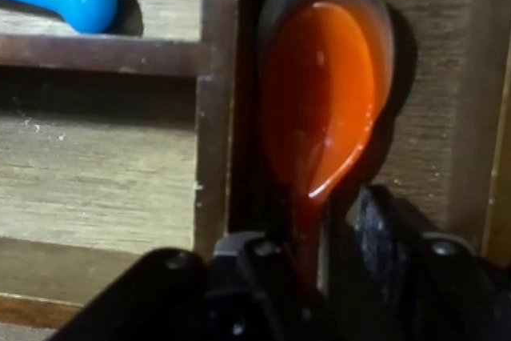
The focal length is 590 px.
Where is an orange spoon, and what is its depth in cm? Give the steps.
Location: (328, 49)
Endpoints: (260, 116), (377, 116)
Size in the image = 377 − 260 = 117 px
True size ≈ 3.3 cm
Distance from the camera = focal length × true size / size in the image = 590 × 3.3 / 117 = 16.6 cm
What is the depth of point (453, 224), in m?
0.170
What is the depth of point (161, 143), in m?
0.191
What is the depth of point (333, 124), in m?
0.168
